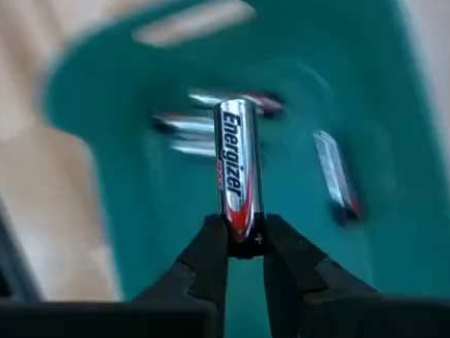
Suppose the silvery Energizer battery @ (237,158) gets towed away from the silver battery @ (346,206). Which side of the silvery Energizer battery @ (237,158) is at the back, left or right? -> right
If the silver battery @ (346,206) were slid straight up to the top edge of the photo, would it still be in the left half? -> no
